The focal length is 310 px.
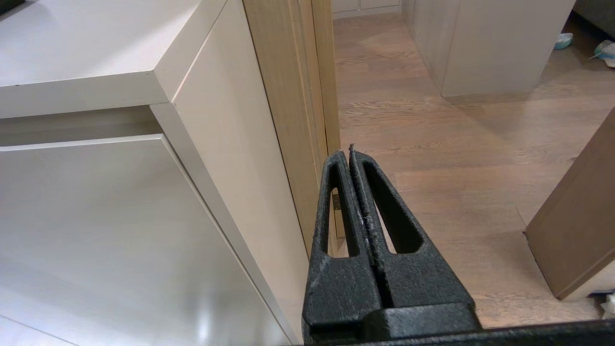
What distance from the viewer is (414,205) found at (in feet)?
3.541

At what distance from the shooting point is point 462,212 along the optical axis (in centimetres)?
104.7

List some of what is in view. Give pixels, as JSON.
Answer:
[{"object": "wooden floor", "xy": [457, 158]}]

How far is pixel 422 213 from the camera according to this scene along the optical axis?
1.057m
